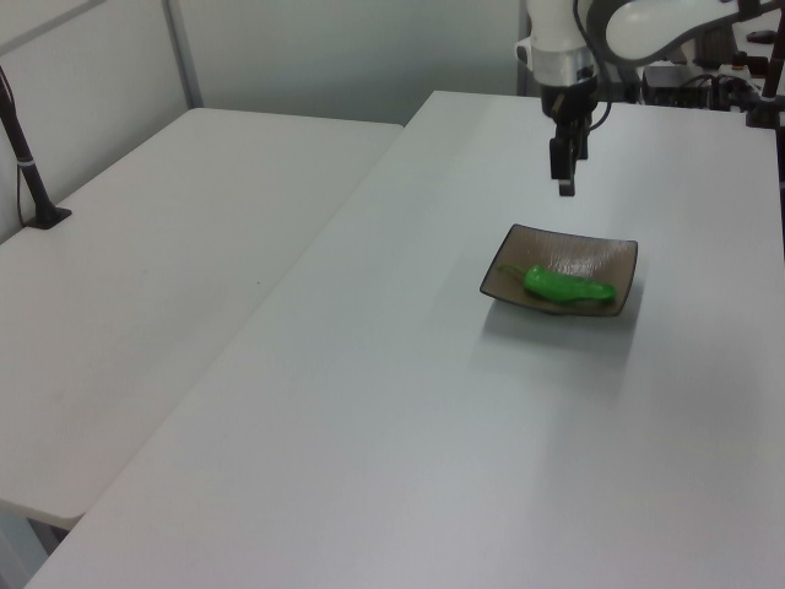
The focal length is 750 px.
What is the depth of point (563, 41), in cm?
92.3
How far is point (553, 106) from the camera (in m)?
0.996
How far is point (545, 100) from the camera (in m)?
1.004
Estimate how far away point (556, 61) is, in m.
0.942
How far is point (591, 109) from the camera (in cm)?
100.0
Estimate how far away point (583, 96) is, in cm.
97.9
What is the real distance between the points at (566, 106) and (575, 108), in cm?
1.4
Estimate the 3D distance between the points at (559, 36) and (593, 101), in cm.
11.3
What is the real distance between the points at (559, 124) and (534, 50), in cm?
10.7
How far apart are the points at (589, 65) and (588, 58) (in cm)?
1.1
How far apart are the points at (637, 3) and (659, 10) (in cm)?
2.4
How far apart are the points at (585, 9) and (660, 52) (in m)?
0.122
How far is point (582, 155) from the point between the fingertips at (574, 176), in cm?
4.4
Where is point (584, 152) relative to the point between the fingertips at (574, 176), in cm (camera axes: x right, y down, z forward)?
1.9, -3.8, 1.7
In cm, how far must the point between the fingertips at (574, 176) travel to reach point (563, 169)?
7.7
